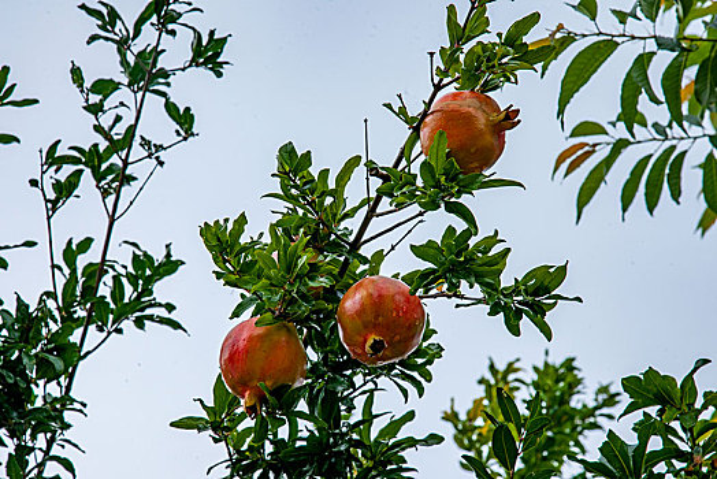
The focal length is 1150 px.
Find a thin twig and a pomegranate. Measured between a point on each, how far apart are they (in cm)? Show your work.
Thin twig: at (394, 164), depth: about 121.1 cm
Pomegranate: at (262, 360), depth: about 113.2 cm
Gap in the image plane: about 23.8 cm
Depth gap = 121.1 - 113.2 = 7.9 cm
Total distance = sqrt(gap in the image plane^2 + depth gap^2) = sqrt(23.8^2 + 7.9^2) = 25.1 cm
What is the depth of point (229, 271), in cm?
123.4
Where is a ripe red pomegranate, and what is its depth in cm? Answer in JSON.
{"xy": [470, 129], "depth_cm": 115.8}
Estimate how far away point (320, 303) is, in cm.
119.3
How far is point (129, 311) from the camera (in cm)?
135.4
